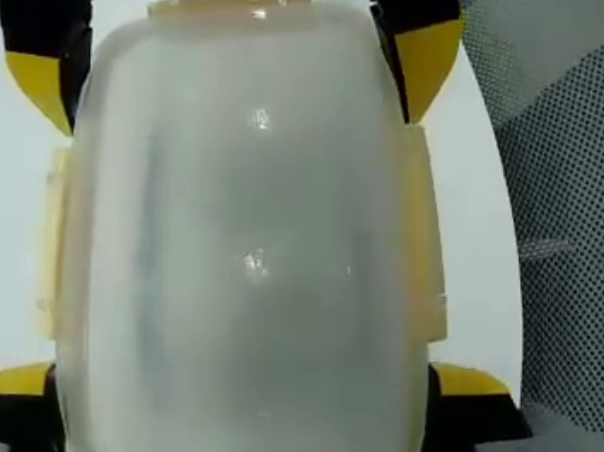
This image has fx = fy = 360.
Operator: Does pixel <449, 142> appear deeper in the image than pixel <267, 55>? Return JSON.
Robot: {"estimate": true}
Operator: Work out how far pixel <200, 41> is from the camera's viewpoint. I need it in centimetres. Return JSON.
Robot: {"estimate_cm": 13.3}
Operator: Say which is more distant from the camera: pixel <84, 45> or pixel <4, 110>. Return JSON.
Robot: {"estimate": "pixel <4, 110>"}
